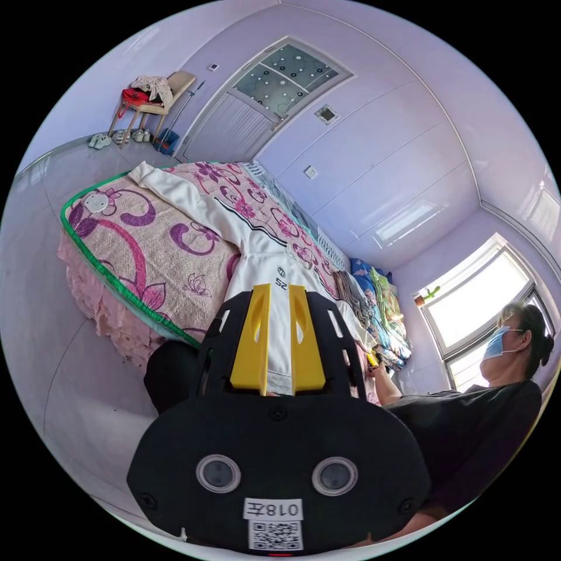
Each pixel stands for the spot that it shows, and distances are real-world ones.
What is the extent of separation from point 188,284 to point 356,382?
1.177 feet

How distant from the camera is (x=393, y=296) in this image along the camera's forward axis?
1.517 metres

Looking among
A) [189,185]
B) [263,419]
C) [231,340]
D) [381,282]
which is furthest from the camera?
[381,282]

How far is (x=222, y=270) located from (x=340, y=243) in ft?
5.579

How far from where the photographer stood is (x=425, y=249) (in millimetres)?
1639

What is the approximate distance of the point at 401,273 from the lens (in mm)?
1798

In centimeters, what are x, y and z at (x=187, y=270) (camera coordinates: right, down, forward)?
(-21.5, -3.4, 33.7)

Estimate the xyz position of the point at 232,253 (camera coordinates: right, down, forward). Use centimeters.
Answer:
(-15.5, -9.7, 49.5)

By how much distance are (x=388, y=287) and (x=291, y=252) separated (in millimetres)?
1393

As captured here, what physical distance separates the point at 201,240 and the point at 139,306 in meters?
0.240

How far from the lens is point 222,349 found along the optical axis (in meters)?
0.073

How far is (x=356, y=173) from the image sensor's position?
131.6 centimetres

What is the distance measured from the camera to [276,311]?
1.638 ft

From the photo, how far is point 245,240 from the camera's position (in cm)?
58.2

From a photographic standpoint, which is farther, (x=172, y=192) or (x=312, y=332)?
(x=172, y=192)

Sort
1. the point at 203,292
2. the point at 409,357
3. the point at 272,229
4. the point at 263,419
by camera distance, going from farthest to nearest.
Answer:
the point at 409,357, the point at 272,229, the point at 203,292, the point at 263,419

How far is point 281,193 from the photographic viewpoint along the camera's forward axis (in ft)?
4.514

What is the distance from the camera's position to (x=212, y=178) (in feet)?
2.025

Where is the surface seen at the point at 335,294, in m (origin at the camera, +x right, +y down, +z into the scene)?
(0.340, 0.059, 1.015)

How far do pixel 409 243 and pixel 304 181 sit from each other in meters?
1.479

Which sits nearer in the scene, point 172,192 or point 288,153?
point 172,192

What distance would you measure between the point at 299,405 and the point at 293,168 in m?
1.810

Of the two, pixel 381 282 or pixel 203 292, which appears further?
pixel 381 282
